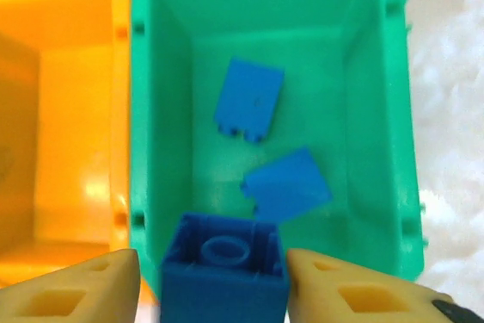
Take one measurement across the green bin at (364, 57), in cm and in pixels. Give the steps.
Actual size: about 11.9 cm
Edges: (131, 124), (410, 105)
Size in the image = sqrt((410 - 131)^2 + (124 - 105)^2) = 280 px
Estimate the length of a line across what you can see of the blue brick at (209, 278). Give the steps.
Actual size: about 3.1 cm
Edges: (162, 276), (289, 282)
Size in the image = sqrt((289 - 162)^2 + (282 - 276)^2) = 127 px
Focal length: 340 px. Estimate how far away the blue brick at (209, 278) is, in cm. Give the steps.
Depth = focal length * actual size / size in the image = 340 * 3.1 / 127 = 8.3 cm
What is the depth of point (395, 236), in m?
0.133
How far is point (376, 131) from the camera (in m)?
0.151
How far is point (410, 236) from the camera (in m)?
0.131
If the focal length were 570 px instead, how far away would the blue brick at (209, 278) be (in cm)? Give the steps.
Depth = focal length * actual size / size in the image = 570 * 3.1 / 127 = 13.9 cm
